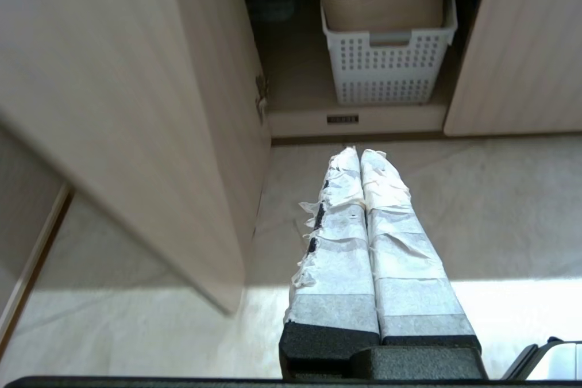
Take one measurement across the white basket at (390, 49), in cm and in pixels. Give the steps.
True size: about 24.7 cm
Edges: (331, 62), (453, 36)
Size in pixels = sqrt((453 - 331)^2 + (62 - 36)^2) = 125 px
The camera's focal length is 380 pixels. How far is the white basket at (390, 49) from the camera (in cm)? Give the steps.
Distance from the camera = focal length * true size / size in pixels = 380 * 24.7 / 125 = 75.1 cm
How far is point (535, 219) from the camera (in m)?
0.790
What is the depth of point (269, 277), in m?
0.760
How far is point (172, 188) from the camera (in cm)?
45.6
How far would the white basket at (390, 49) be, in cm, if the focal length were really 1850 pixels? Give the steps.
Distance from the camera = focal length * true size / size in pixels = 1850 * 24.7 / 125 = 365.6 cm
